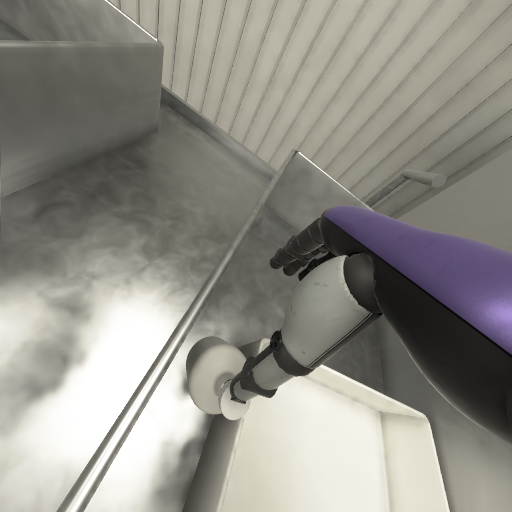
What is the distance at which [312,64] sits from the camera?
4.732 feet

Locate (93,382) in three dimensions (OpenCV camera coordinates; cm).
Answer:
(-27.8, 21.7, 32.8)

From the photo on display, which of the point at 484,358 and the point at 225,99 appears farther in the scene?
the point at 225,99

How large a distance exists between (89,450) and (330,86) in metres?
2.18

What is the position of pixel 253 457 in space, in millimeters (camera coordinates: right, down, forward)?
(-5, 392, 373)

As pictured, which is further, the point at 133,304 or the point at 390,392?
the point at 390,392

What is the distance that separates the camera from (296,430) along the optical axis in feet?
1.41

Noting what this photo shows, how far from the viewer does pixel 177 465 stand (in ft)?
1.07

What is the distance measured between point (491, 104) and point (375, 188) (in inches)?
31.68

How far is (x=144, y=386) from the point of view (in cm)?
17.6

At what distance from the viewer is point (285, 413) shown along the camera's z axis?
0.44 meters

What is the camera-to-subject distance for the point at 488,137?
1.40 metres

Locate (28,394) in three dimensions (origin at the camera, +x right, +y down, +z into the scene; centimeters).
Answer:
(-34.6, 21.1, 29.1)

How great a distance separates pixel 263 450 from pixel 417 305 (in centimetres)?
48.3

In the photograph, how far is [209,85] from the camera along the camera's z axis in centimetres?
176.0

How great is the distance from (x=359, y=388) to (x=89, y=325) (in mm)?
574

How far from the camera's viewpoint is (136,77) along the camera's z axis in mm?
503

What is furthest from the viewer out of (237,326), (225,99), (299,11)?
(225,99)

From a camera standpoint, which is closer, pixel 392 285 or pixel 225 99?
pixel 392 285

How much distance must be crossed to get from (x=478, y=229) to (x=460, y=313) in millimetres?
874

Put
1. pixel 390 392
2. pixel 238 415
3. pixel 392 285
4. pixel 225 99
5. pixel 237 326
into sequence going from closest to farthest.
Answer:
pixel 392 285
pixel 238 415
pixel 237 326
pixel 390 392
pixel 225 99

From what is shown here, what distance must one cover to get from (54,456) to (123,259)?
0.33 metres

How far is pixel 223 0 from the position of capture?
4.469 ft
